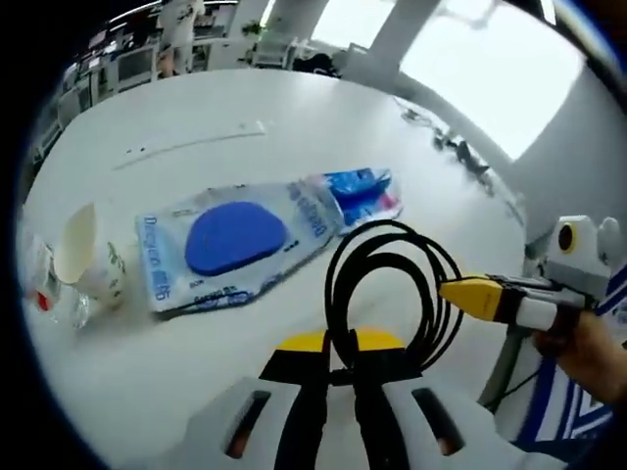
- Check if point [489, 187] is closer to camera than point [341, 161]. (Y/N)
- N
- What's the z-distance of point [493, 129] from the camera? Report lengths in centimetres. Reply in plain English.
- The depth of point [493, 129] is 130.5 cm.
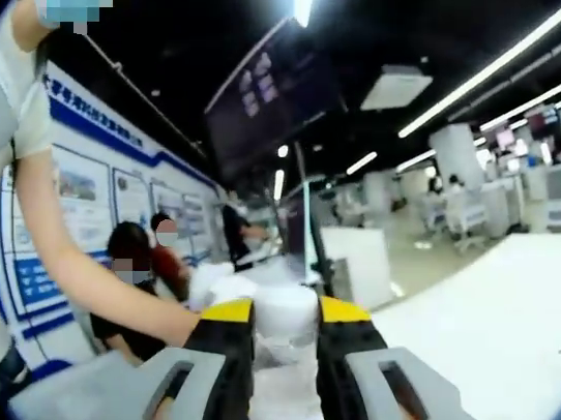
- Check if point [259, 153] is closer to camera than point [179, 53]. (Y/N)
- Y
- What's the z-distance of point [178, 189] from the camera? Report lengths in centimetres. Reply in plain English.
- The depth of point [178, 189] is 333.6 cm.
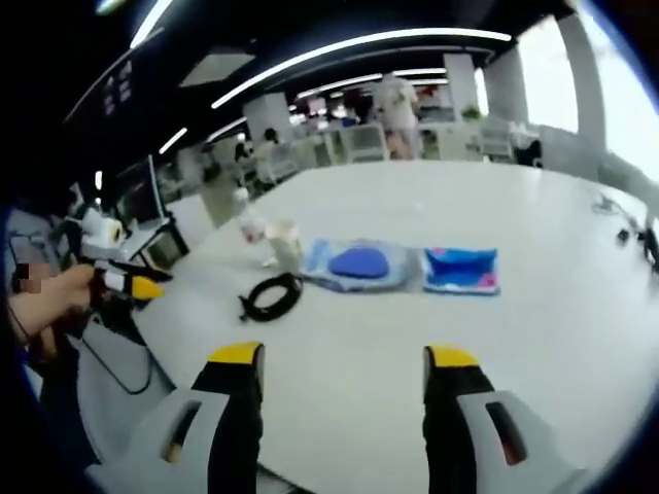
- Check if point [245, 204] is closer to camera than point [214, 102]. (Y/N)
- Y
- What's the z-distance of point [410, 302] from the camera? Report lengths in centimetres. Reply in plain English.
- The depth of point [410, 302] is 31.0 cm.
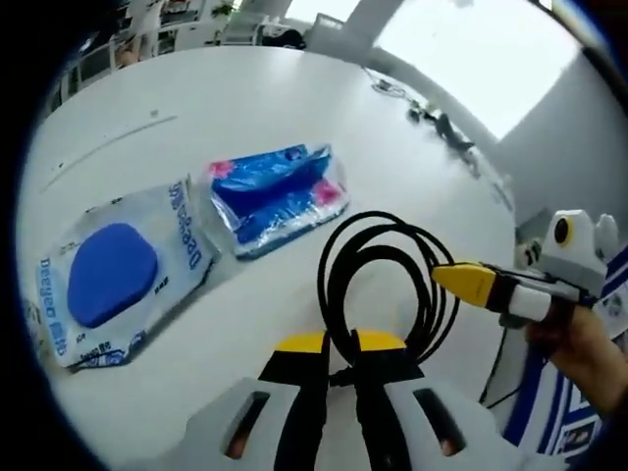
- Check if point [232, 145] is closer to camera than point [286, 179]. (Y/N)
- N
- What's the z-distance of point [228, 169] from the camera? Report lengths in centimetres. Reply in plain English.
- The depth of point [228, 169] is 18.1 cm.
